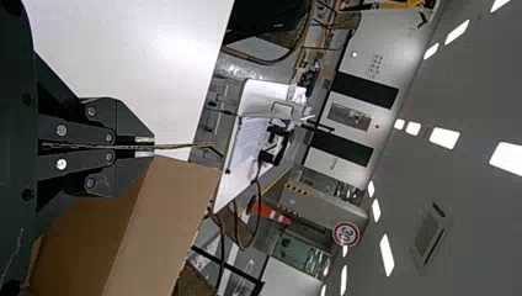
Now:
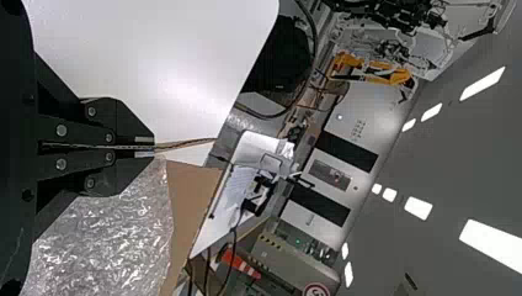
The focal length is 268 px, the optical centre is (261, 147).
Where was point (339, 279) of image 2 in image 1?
[367, 215]
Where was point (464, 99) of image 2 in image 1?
[496, 9]
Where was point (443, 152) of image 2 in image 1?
[471, 75]
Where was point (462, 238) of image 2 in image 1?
[492, 162]
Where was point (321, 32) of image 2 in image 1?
out of view
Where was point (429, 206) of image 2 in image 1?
[456, 134]
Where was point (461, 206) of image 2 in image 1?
[491, 130]
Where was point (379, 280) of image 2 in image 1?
[407, 212]
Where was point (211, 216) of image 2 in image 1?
[227, 171]
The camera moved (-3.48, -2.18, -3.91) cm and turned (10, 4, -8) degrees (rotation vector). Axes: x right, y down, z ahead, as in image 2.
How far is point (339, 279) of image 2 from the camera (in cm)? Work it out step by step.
Match in image 1: (367, 215)
Lens distortion: small
Without the rotation = (367, 215) rotated by (-10, -4, 8) degrees = (338, 279)
Parallax in x = 338 − 339 = -1 px, too small to triangulate
Estimated depth ≈ 745.6 cm
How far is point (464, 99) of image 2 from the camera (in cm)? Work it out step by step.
Match in image 1: (496, 9)
Lens distortion: small
Without the rotation = (496, 9) rotated by (-10, -4, 8) degrees = (464, 98)
Parallax in y = 98 − 99 = -1 px, too small to triangulate
Estimated depth ≈ 502.2 cm
